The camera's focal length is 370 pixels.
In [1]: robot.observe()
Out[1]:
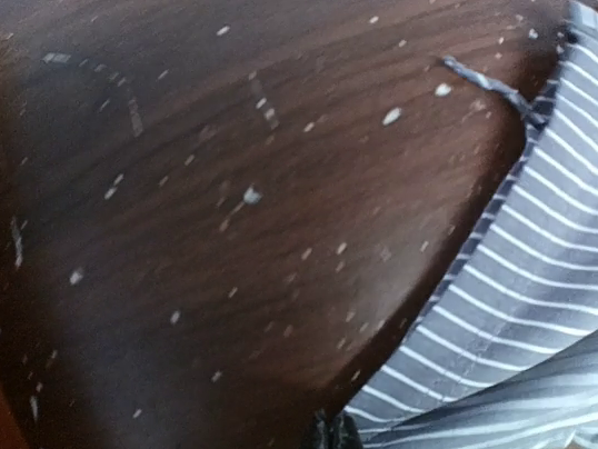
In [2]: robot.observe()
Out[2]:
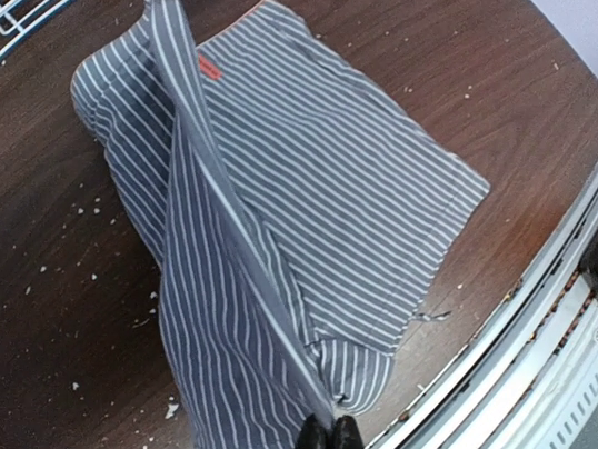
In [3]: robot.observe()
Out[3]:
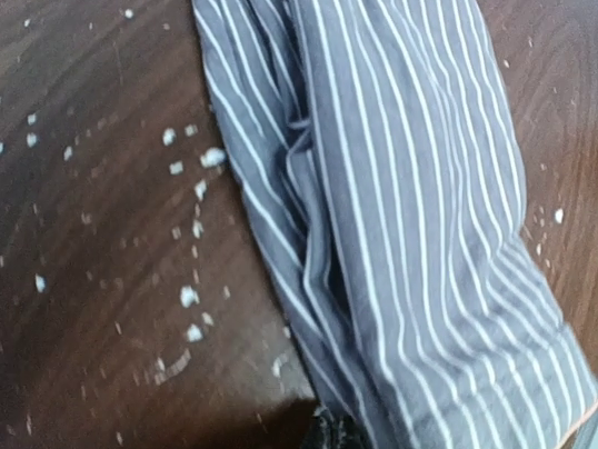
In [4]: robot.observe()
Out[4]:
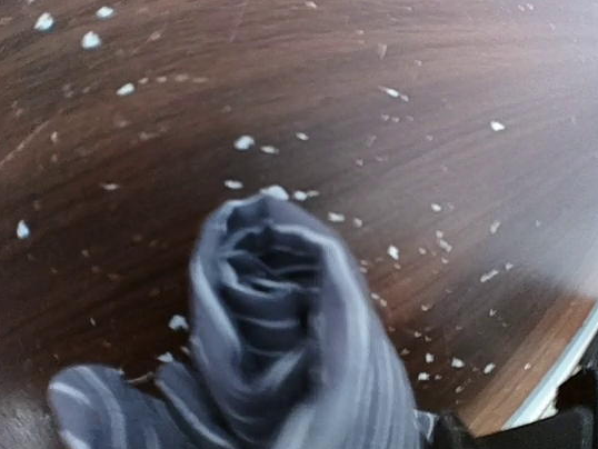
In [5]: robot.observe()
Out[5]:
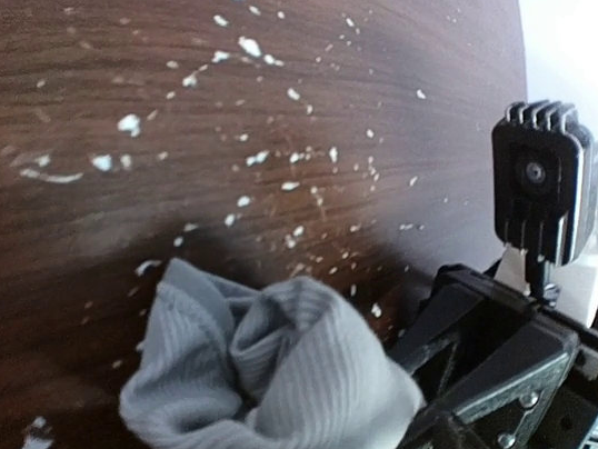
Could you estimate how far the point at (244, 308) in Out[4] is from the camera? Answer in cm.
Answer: roughly 8.2 cm
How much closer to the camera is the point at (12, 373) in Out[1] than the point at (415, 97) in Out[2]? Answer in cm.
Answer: 17.7 cm
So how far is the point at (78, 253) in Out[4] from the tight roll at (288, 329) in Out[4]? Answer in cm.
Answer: roughly 5.0 cm
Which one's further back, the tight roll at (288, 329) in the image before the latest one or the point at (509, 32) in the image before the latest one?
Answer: the point at (509, 32) in the image before the latest one
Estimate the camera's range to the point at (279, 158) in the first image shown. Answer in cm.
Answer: roughly 10.1 cm
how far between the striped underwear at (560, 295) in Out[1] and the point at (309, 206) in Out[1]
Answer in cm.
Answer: roughly 8.3 cm
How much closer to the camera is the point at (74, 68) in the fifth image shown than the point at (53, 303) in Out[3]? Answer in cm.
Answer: 2.4 cm
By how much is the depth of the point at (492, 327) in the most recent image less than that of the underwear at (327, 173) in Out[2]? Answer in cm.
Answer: 11.8 cm
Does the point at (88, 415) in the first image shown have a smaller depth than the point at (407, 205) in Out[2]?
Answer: yes
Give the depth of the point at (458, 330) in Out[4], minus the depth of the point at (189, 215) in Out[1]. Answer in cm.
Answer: 4.1 cm
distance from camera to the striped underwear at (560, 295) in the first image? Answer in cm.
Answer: roughly 9.5 cm
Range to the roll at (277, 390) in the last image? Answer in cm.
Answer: roughly 6.6 cm
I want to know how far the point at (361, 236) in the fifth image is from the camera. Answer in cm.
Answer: roughly 13.9 cm
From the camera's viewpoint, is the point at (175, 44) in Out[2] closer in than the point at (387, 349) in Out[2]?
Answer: yes
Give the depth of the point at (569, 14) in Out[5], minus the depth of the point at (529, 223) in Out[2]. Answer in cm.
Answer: 13.0 cm
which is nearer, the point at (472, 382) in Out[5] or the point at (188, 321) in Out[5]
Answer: the point at (188, 321) in Out[5]
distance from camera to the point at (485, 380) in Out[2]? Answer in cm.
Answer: roughly 23.6 cm
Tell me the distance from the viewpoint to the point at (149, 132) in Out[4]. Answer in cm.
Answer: roughly 7.7 cm
